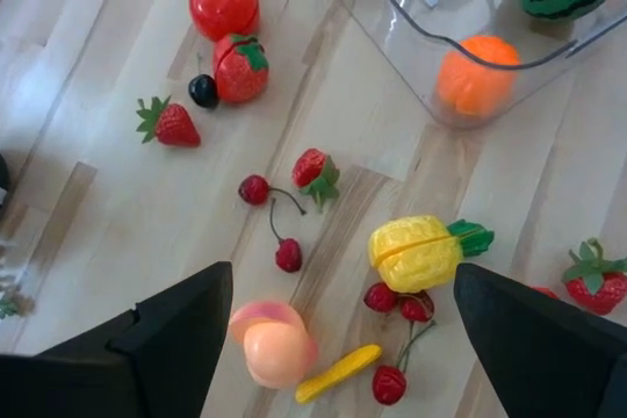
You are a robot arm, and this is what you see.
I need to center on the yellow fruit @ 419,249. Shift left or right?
To center on the yellow fruit @ 419,249, the arm must translate right.

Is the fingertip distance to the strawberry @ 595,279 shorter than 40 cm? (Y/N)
Y.

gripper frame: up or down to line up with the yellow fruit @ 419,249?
In the gripper's own frame, the vertical direction toward the yellow fruit @ 419,249 is down.

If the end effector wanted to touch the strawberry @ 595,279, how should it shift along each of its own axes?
Using the gripper's own axes, the move from the fingertips to the strawberry @ 595,279 is 15.8 cm to the right, 5.7 cm down and 9.8 cm forward.

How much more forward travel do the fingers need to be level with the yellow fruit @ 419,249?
Ignoring sideways offset, the yellow fruit @ 419,249 is ahead of the fingertips along the gripper's pointing direction by 10.9 cm.

